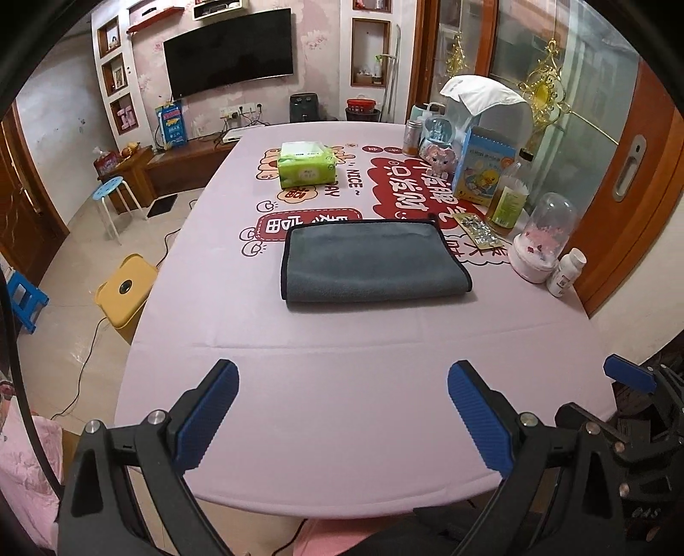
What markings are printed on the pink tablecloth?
Red cartoon designs and lettering
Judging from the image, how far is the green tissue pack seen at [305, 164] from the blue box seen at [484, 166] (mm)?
418 millimetres
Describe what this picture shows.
A robot's black arms with blue pads reach toward a folded grey cloth on a pink table in a living room, with a tissue pack, bottles and other items further back.
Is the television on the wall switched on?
No, its screen is dark
